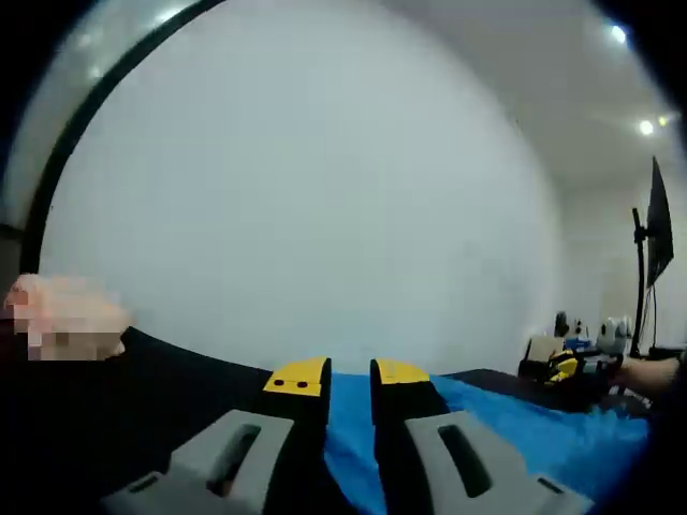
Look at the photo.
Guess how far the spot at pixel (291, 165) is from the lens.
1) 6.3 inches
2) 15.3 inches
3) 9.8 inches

2) 15.3 inches

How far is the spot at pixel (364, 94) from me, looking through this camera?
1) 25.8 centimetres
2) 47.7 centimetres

2) 47.7 centimetres

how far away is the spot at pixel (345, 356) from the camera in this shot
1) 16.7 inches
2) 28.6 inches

1) 16.7 inches

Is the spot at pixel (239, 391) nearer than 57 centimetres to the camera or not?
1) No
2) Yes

2) Yes

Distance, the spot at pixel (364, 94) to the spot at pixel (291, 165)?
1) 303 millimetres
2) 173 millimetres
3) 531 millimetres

1) 303 millimetres

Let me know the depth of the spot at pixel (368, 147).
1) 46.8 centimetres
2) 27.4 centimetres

1) 46.8 centimetres

